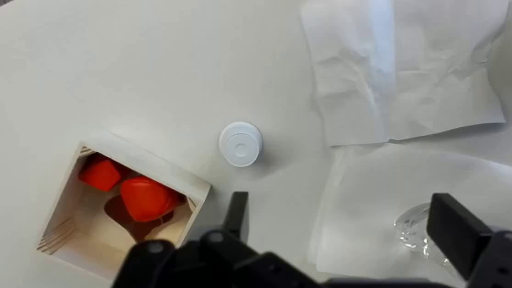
> Check whether the width of the small white cup is under 23 millimeters.
A) No
B) Yes
A)
